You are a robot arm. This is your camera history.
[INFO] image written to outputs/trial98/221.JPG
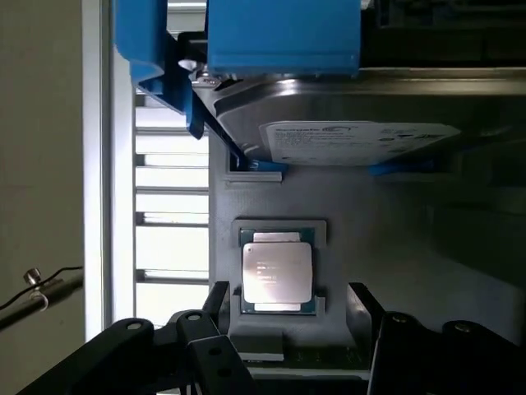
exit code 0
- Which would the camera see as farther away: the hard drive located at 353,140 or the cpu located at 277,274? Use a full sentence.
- Between the cpu located at 277,274 and the hard drive located at 353,140, the one that lies farther from the camera is the cpu.
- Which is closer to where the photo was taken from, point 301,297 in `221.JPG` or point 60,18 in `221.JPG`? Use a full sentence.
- Weighing point 301,297 in `221.JPG` against point 60,18 in `221.JPG` for camera distance, the nearer is point 301,297 in `221.JPG`.
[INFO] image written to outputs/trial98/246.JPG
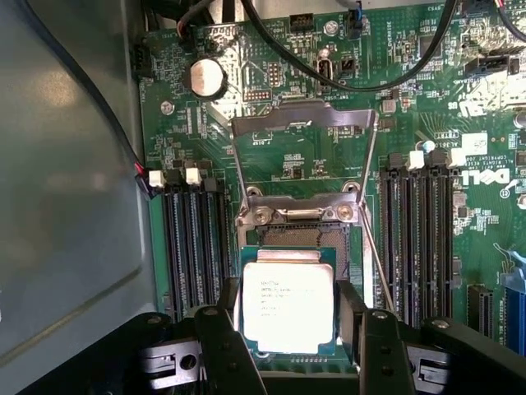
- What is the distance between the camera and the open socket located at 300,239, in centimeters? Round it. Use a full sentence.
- Looking through the camera, the open socket located at 300,239 is about 18 centimetres away.
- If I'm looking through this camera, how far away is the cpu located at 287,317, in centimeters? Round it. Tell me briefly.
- The cpu located at 287,317 sits 14 centimetres from the camera.
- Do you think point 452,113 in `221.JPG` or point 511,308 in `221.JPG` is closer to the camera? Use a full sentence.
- Between point 452,113 in `221.JPG` and point 511,308 in `221.JPG`, the one that comes first in depth is point 452,113 in `221.JPG`.
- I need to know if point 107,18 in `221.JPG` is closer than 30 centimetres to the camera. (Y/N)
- Y
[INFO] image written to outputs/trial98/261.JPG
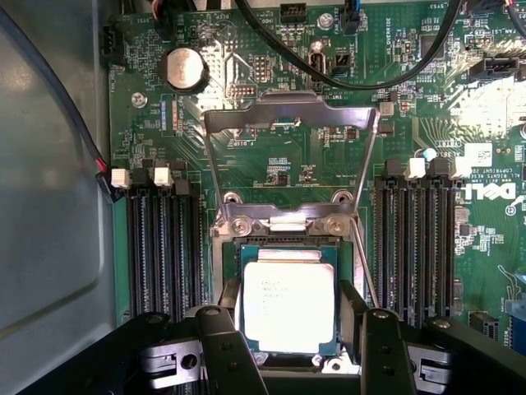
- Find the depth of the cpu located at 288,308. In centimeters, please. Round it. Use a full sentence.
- Looking through the camera, the cpu located at 288,308 is about 15 centimetres away.
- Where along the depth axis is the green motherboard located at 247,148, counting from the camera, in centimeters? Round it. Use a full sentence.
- The green motherboard located at 247,148 is at a depth of 16 centimetres.
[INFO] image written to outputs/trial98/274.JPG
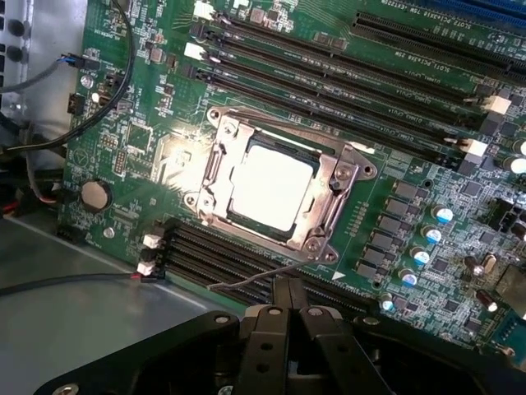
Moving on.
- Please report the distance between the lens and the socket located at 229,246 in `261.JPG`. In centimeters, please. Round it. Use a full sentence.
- By my estimate, the socket located at 229,246 in `261.JPG` is 16 centimetres from the camera.
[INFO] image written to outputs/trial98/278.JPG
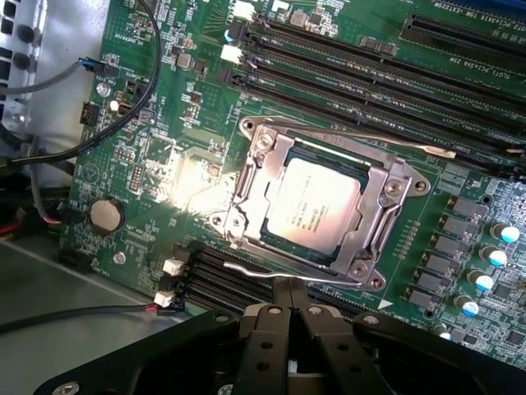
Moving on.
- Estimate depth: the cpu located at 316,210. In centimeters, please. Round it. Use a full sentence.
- The camera depth at the cpu located at 316,210 is 17 centimetres.
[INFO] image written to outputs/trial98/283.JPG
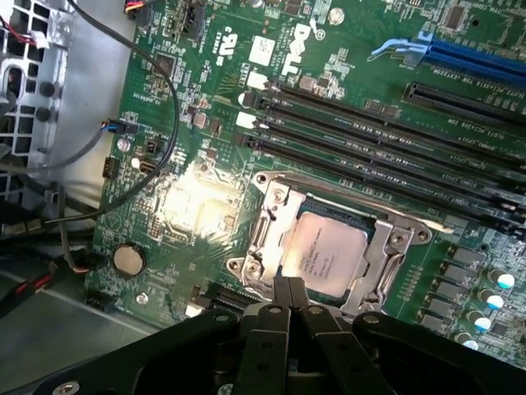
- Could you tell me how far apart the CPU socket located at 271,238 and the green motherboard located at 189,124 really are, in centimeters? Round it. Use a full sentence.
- The CPU socket located at 271,238 and the green motherboard located at 189,124 sit about 8 centimetres from each other.
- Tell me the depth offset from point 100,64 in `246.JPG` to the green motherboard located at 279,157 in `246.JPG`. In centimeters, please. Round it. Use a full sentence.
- The distance from the camera to the green motherboard located at 279,157 in `246.JPG` exceeds that to point 100,64 in `246.JPG` by 3 centimetres.
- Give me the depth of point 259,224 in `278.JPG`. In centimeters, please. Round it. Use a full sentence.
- Seen from the camera, point 259,224 in `278.JPG` lies at a depth of 17 centimetres.
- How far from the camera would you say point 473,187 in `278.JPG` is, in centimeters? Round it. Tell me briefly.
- The camera depth at point 473,187 in `278.JPG` is 16 centimetres.
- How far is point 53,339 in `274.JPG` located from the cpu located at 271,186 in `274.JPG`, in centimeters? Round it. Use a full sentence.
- The direct distance between point 53,339 in `274.JPG` and the cpu located at 271,186 in `274.JPG` works out to 13 centimetres.
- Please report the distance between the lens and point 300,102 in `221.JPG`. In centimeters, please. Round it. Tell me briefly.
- The camera is separated from point 300,102 in `221.JPG` by 7 centimetres.
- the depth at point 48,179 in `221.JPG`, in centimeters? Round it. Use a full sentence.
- Looking through the camera, point 48,179 in `221.JPG` is about 112 centimetres away.
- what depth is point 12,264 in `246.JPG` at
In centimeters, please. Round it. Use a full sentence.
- Along the camera's viewing axis, point 12,264 in `246.JPG` is 10 centimetres out.
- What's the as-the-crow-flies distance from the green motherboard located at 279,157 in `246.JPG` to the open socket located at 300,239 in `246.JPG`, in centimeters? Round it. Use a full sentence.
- The real-world distance between the green motherboard located at 279,157 in `246.JPG` and the open socket located at 300,239 in `246.JPG` is approximately 5 centimetres.
